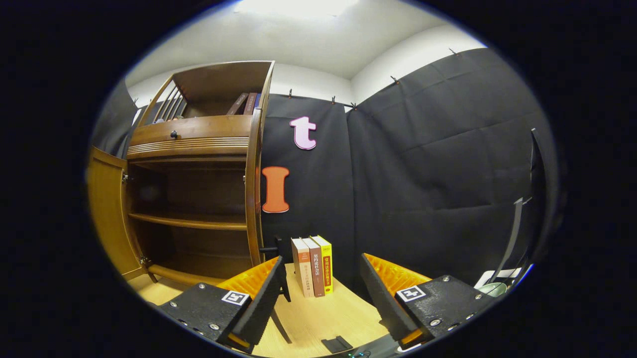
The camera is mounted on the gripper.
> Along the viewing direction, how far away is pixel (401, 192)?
73 centimeters
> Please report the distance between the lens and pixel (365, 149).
103 centimeters
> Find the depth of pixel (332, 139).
108 centimeters
